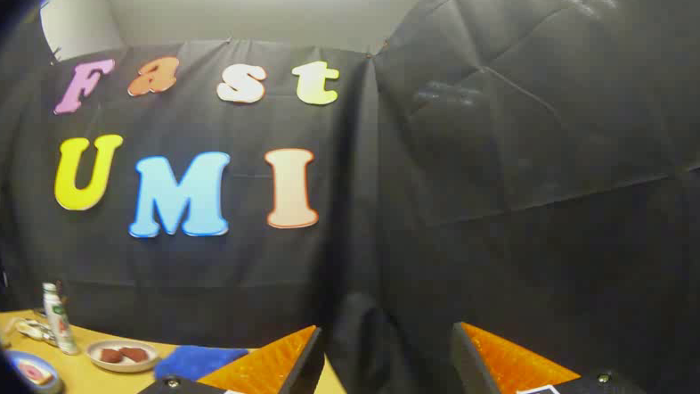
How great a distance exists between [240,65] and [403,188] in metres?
0.919

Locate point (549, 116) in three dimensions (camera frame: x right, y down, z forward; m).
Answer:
(0.373, -0.186, 0.442)

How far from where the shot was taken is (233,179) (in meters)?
0.931

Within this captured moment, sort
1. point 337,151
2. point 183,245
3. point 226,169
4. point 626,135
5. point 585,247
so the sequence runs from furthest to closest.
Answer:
point 337,151 > point 226,169 > point 183,245 > point 585,247 > point 626,135

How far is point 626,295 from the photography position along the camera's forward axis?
10.61 inches

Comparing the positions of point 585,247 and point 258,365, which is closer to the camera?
point 258,365

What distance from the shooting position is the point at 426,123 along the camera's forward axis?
0.848 metres

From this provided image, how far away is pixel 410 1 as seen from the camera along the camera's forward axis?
114.2 cm

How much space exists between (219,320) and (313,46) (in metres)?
1.363

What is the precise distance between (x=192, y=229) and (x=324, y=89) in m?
0.827

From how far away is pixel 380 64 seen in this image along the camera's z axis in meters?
1.205

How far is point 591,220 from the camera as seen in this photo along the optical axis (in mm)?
356

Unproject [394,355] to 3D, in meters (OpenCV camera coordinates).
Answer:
(0.130, 0.592, 0.816)

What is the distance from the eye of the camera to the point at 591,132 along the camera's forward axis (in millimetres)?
358

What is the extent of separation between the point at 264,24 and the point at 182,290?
1.399 metres

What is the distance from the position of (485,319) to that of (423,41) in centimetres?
102.0

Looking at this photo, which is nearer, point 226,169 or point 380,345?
point 380,345

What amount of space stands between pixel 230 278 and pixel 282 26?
1344 mm

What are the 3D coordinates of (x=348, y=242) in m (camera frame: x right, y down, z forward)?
(-0.007, 0.182, 1.022)

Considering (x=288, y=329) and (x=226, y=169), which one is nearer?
(x=288, y=329)

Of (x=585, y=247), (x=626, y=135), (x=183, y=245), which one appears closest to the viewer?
(x=626, y=135)

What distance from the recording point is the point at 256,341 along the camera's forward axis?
781 mm

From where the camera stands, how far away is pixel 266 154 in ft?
3.287
